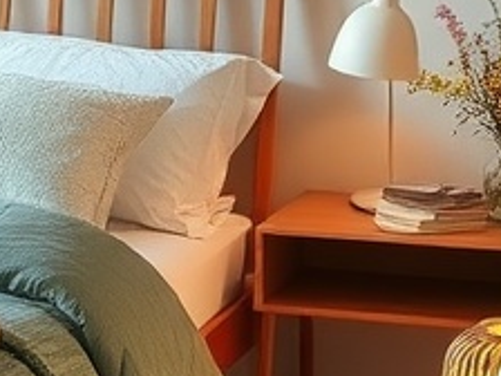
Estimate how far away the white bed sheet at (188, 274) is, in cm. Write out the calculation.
Endpoints: (110, 234), (249, 234)
Real size ≈ 25.3 cm
Size in the image = 249 − 110 = 139 px
Focal length ≈ 2190 px
Distance from the camera = focal length × real size ÷ size in the image = 2190 × 25.3 ÷ 139 = 398.6 cm
